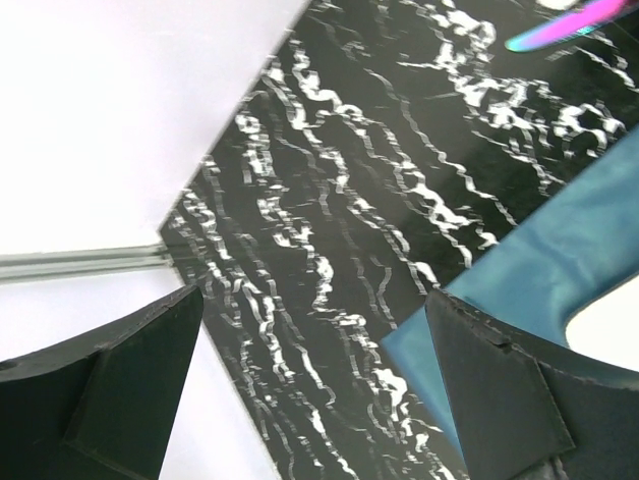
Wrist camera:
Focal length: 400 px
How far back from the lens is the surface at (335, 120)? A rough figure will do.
46 cm
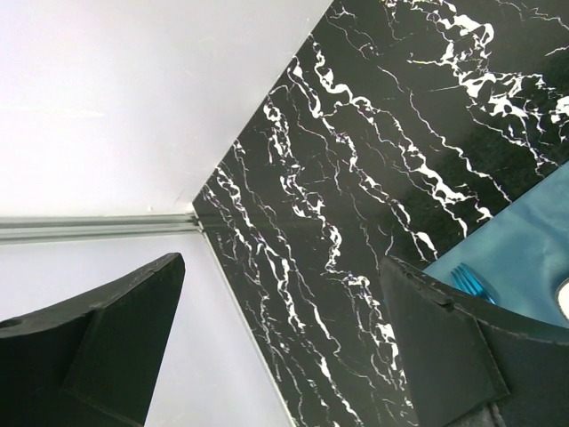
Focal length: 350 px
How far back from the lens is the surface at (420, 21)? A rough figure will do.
40 cm
